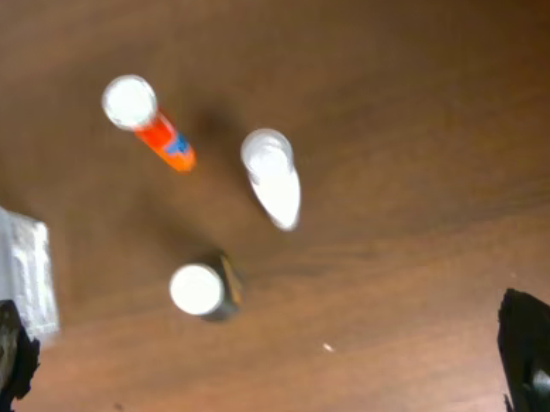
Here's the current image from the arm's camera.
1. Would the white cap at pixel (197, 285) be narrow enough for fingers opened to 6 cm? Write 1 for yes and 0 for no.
1
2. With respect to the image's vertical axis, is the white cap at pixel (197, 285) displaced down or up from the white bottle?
Down.
